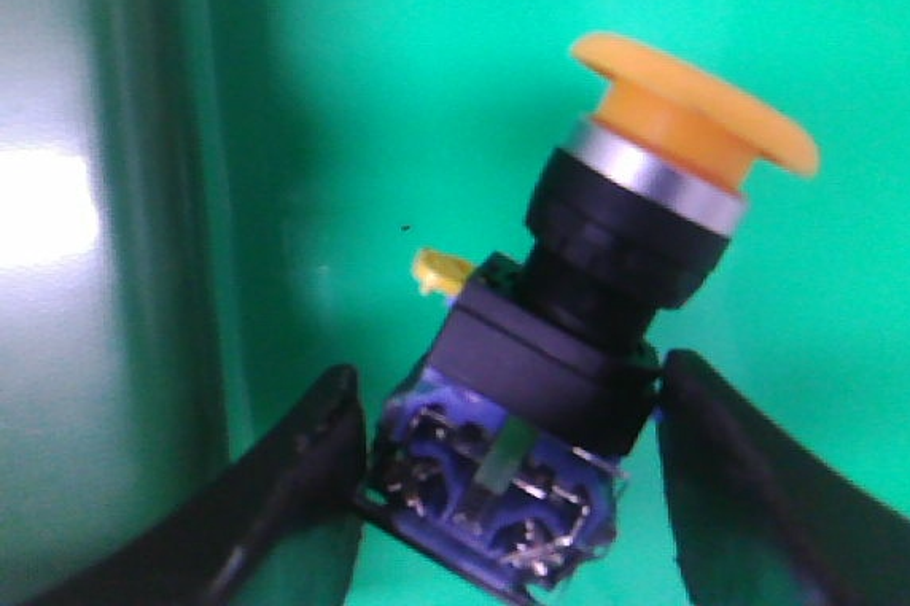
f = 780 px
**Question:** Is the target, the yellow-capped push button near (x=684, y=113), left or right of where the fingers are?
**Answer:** right

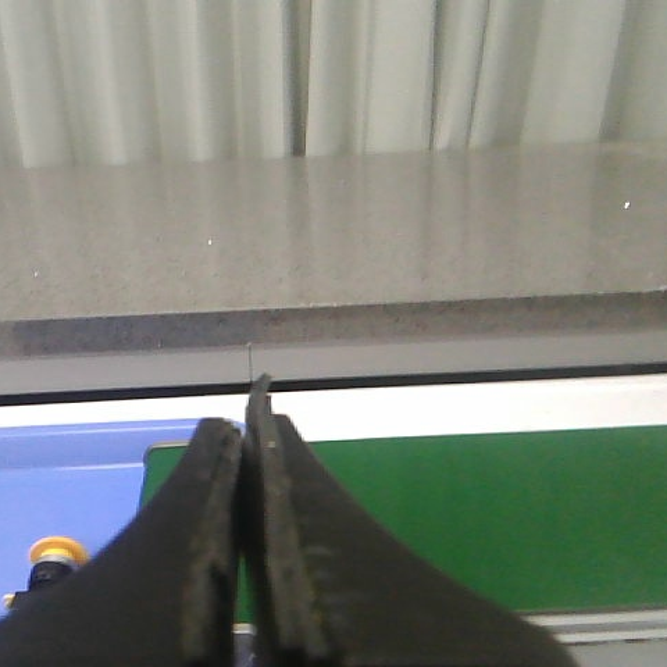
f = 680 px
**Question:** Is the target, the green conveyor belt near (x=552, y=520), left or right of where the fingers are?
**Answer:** right

